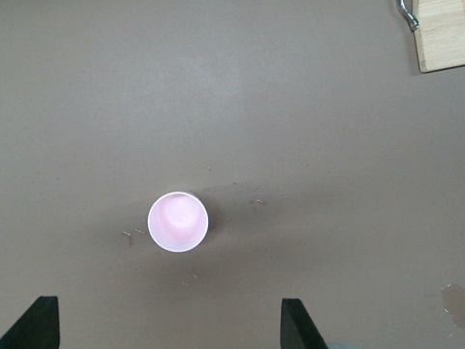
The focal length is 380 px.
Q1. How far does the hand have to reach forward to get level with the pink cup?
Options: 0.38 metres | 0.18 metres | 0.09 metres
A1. 0.38 metres

